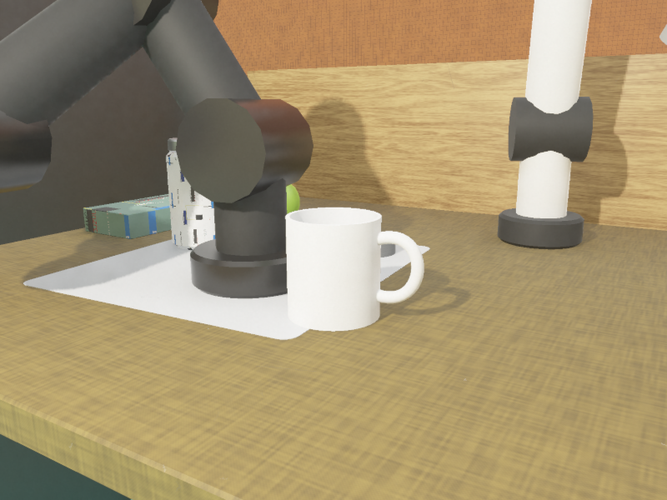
Looking through the camera, point (571, 360) is about four hundred one millimetres away.
The camera is separated from the mug located at (341, 267) by four hundred forty-one millimetres.
Ranking point (321, 146) and the box located at (130, 217) by depth, the farther comes out as point (321, 146).
Along the camera's viewing axis, point (297, 179) is five hundred eighty-nine millimetres out.
From the camera's viewpoint, the farther of point (627, 475) and point (398, 257) is point (398, 257).
The real-world distance between point (37, 217) and the box located at (130, 217) is approximately two hundred ninety-two millimetres.
